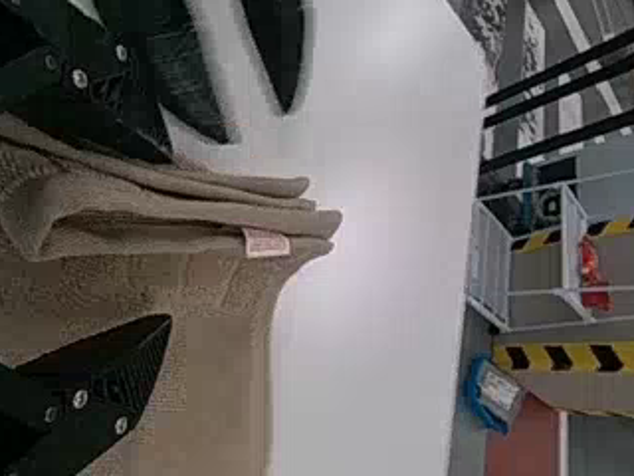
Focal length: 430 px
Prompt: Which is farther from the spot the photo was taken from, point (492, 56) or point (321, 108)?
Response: Point (492, 56).

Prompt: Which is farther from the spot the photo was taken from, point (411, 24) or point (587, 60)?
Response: Point (587, 60).

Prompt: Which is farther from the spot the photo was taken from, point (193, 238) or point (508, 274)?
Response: Point (508, 274).

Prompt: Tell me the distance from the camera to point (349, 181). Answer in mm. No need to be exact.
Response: 401 mm.

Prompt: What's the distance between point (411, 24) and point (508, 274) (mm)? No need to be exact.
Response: 1977 mm.

